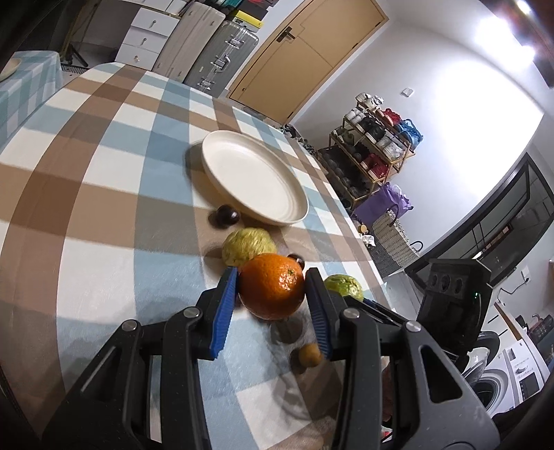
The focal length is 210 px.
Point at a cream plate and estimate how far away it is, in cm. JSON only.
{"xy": [247, 172], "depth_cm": 34.2}
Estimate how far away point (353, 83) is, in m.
2.026
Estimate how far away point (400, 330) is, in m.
0.068
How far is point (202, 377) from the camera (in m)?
0.120
